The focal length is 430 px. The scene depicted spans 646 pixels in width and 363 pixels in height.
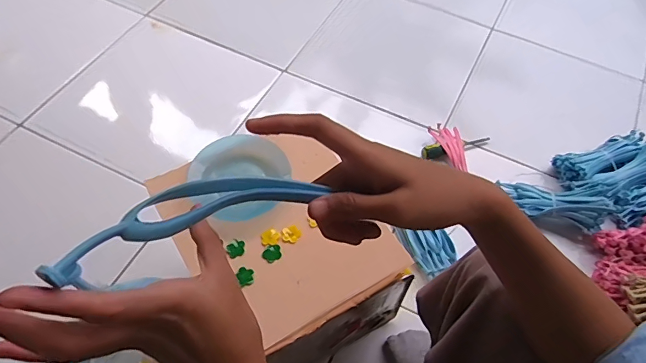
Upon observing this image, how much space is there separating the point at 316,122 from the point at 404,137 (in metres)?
0.72

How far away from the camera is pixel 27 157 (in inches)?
36.18

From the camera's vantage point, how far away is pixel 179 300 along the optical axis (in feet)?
0.80

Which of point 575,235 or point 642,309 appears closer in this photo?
point 642,309

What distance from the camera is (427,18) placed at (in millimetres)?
1290

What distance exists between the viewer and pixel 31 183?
907mm

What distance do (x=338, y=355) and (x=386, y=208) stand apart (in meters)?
0.53

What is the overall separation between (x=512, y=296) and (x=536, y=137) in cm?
116.7

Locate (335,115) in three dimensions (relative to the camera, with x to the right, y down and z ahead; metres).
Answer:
(0.033, -0.152, 1.020)

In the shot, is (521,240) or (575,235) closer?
(521,240)

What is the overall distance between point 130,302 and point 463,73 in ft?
4.28

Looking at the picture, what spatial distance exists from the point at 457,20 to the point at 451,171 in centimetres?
107.1

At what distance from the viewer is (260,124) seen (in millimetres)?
268

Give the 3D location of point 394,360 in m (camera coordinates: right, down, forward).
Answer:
(0.116, 0.287, 0.676)

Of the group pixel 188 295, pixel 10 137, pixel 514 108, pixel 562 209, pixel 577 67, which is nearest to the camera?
pixel 188 295

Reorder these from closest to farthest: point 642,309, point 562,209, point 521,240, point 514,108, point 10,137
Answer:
point 521,240 → point 642,309 → point 562,209 → point 10,137 → point 514,108

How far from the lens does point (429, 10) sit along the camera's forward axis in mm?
1265

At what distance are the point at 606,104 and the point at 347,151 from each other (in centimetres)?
111.2

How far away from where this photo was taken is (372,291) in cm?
50.8

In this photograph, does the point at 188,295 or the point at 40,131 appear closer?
the point at 188,295

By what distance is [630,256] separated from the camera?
2.292 feet

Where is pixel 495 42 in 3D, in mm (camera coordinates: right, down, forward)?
(471, -379, 1165)

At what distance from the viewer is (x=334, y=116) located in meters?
1.02
